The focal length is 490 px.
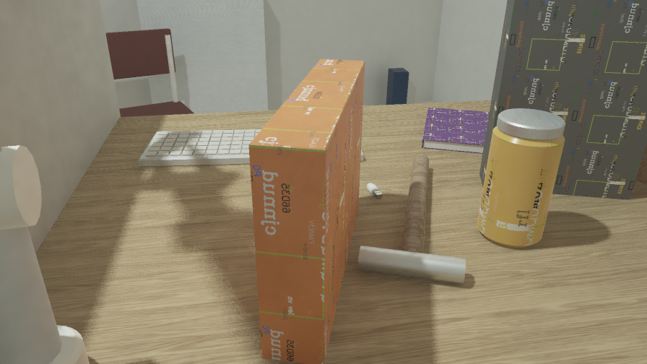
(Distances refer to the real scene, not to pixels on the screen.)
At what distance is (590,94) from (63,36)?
73.0 centimetres

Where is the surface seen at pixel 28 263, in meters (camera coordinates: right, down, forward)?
(-0.203, 0.056, 0.338)

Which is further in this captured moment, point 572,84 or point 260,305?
point 572,84

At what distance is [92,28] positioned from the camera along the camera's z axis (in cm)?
85.6

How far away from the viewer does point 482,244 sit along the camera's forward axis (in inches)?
23.00

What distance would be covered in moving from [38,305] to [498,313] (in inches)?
15.54

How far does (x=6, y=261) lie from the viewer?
0.32m

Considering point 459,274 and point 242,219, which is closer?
point 459,274

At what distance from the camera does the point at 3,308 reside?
333 mm

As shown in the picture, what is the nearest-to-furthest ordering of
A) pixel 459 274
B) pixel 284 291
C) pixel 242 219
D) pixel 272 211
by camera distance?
1. pixel 272 211
2. pixel 284 291
3. pixel 459 274
4. pixel 242 219

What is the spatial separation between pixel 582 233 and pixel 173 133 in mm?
657

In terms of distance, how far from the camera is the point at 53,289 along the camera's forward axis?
502mm

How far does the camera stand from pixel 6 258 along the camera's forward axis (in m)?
0.32

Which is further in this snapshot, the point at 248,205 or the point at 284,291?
the point at 248,205

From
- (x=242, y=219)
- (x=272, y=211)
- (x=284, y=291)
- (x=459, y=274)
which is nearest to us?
(x=272, y=211)

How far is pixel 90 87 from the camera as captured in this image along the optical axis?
81.9cm

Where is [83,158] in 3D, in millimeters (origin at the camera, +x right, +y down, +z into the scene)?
(-370, -36, 756)

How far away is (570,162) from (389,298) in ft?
1.19

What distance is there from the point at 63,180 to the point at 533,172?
595 mm

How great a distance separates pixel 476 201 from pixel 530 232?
4.95 inches

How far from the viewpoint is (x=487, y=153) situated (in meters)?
0.70

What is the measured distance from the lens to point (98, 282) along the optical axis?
51.4 cm

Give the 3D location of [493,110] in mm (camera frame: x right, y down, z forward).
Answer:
(238, -101, 687)
